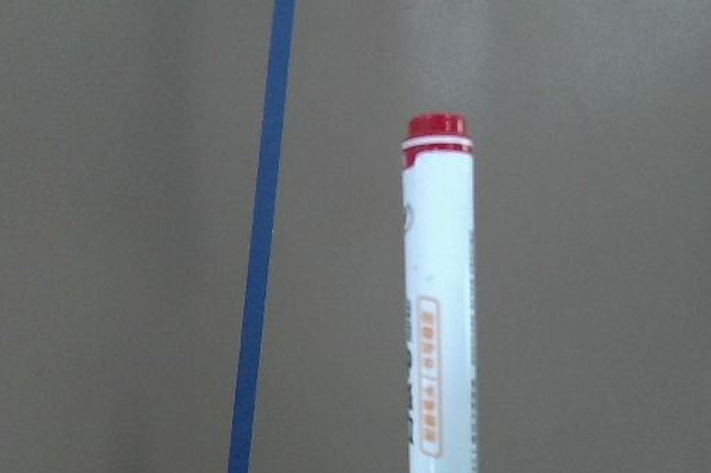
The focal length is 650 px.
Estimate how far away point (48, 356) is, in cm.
31.4
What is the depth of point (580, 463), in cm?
34.1
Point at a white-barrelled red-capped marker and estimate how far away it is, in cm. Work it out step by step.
Pixel: (434, 410)
Edge pixels: (411, 381), (475, 380)
Span in pixels = √((475 - 411)² + (381 - 380)²) = 64 px
Physical span ≈ 1.3 cm
Distance = focal length × physical span / span in pixels = 650 × 1.3 / 64 = 13.2 cm
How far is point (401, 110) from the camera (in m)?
0.328
